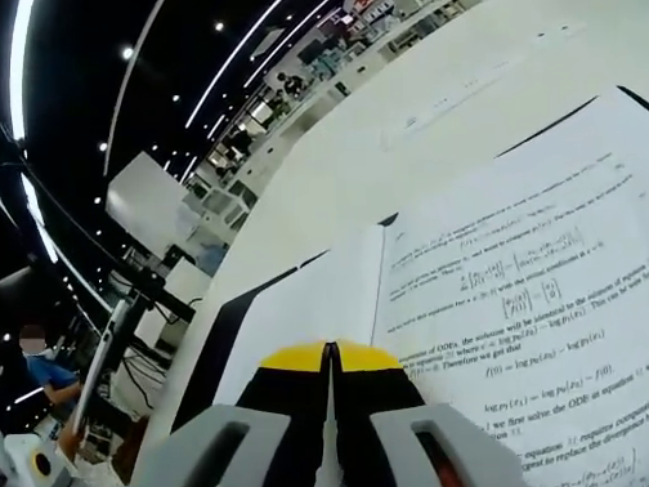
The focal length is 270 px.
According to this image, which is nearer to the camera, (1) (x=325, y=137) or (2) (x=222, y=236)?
(1) (x=325, y=137)

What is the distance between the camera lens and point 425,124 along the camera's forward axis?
27.3 cm

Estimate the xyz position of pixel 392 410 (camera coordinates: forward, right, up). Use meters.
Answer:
(0.065, 0.019, -0.047)

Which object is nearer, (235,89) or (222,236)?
(222,236)

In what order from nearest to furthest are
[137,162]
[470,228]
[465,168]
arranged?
[470,228] < [465,168] < [137,162]

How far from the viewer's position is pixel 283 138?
241.9 cm

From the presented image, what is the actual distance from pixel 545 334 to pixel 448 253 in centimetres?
7.2

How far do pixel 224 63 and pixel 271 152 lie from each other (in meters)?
3.380

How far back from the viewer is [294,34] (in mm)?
4637

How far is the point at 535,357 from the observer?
0.229 ft

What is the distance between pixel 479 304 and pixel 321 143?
1.988 ft

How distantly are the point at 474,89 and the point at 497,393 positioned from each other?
29.3cm

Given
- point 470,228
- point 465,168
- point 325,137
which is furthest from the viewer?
point 325,137

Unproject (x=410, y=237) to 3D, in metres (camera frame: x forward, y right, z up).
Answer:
(0.168, 0.055, 0.003)

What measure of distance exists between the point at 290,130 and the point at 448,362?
2.705m

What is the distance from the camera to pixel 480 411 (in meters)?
0.073

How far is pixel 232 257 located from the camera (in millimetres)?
575

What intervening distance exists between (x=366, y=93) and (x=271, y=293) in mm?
613

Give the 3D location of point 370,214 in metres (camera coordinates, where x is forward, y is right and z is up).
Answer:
(0.245, 0.042, 0.026)

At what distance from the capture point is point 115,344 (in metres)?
0.298

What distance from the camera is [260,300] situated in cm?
30.1

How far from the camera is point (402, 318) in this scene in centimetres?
13.4

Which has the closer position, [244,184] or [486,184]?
[486,184]
